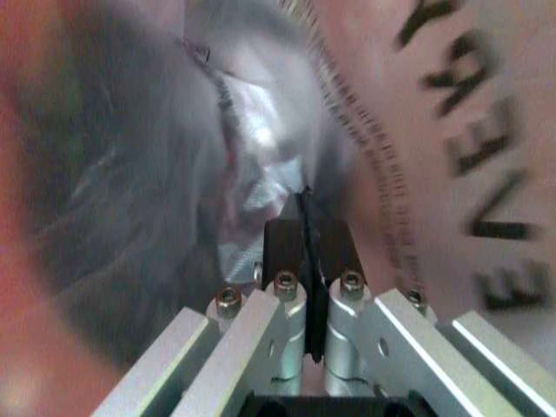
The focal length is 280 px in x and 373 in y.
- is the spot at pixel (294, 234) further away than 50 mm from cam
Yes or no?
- yes
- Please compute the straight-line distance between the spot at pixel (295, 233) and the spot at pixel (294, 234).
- 1 mm
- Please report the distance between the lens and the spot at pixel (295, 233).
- 119 mm
